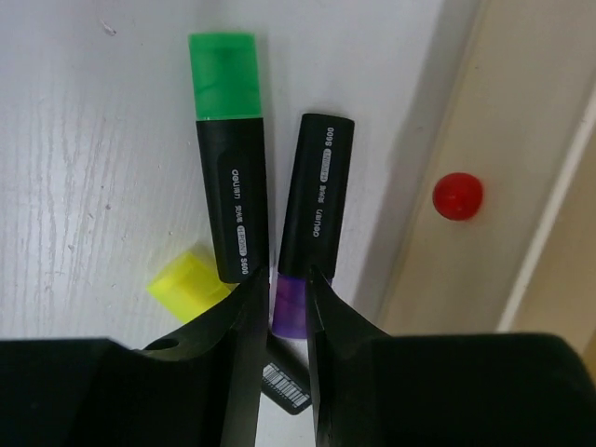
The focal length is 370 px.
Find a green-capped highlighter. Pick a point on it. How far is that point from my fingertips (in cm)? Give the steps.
Where the fingertips would meet: at (286, 273), depth ≈ 14.9 cm
Green-capped highlighter: at (222, 56), depth ≈ 14.0 cm
Ahead = object depth − fingertip depth = 14.0 − 14.9 = -0.9 cm
Right of the fingertips ≈ -2.5 cm
Down from the fingertips ≈ -8.4 cm
Distance = √(ahead² + right² + down²) = √((-0.9)² + (-2.5)² + (-8.4)²) = 8.8 cm
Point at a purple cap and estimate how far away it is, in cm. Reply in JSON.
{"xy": [289, 325], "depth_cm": 17.5}
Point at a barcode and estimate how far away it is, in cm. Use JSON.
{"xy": [280, 382], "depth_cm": 18.5}
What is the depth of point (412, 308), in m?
0.167
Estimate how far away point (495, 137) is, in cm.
13.6
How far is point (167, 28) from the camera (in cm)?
14.6
